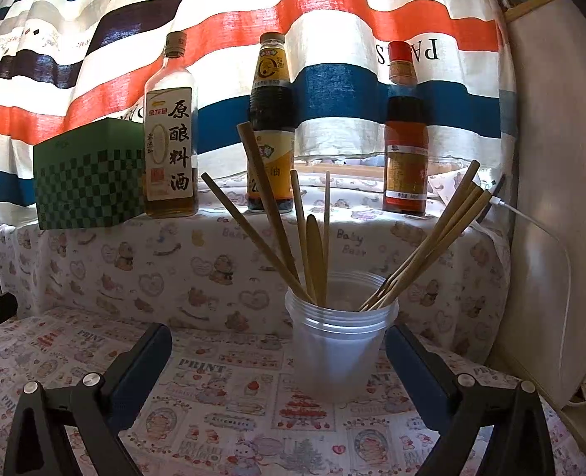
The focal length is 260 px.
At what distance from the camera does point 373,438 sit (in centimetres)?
15.3

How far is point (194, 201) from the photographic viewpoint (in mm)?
301

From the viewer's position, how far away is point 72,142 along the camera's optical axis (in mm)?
215

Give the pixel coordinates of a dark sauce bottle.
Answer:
(271, 128)

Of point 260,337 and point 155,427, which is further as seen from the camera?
point 260,337

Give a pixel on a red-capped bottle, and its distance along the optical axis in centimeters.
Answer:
(405, 136), 29.4 centimeters

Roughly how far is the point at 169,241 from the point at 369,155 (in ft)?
0.834

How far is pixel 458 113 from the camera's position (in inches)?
10.18

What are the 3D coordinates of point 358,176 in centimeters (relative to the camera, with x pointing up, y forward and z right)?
(10.3, 41.2, 10.9)

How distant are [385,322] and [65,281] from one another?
438mm

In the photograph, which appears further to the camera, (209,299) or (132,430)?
(209,299)

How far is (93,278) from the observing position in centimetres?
27.8

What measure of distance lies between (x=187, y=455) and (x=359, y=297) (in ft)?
0.708

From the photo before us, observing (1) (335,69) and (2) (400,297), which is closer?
(1) (335,69)

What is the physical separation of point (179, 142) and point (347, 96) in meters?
0.198

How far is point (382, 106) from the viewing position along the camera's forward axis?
0.960 ft

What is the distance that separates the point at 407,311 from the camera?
0.301m

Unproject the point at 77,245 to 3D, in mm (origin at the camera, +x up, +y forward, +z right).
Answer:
(-6, 268, -304)

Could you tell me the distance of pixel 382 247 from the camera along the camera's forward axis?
11.05 inches

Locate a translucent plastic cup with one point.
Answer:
(340,353)
